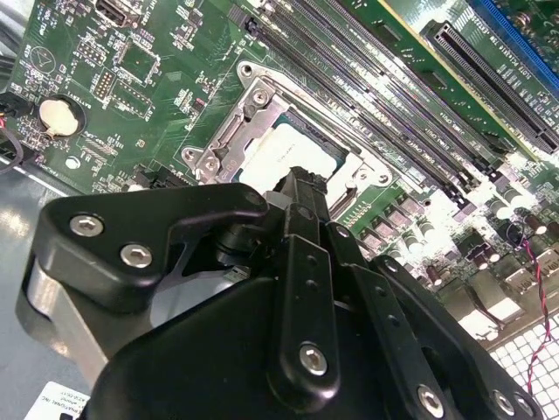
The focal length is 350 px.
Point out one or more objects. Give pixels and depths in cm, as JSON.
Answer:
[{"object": "cpu", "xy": [281, 150], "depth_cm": 18.2}, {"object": "cover", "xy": [238, 122], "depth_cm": 17.7}]

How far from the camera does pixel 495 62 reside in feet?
0.535

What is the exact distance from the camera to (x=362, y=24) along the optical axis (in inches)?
6.01

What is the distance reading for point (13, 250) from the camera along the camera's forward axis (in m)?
0.162

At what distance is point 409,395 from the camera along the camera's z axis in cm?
6.3

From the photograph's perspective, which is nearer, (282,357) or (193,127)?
(282,357)

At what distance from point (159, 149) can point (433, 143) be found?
0.486 feet

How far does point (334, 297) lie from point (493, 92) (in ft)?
0.429

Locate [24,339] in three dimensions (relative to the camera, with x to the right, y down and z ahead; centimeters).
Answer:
(-10.3, 5.3, 13.9)

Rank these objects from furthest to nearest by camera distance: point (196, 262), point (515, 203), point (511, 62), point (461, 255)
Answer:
point (461, 255)
point (515, 203)
point (511, 62)
point (196, 262)

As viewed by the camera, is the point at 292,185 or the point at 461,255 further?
the point at 461,255

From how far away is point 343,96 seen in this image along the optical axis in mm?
172

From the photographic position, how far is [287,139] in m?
0.178

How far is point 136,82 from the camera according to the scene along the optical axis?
17.5cm

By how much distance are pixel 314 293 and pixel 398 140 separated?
12.8cm

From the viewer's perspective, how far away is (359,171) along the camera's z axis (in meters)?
0.188

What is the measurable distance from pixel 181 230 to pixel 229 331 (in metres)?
0.029

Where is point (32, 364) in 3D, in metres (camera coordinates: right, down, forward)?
(-0.097, 0.062, 0.135)
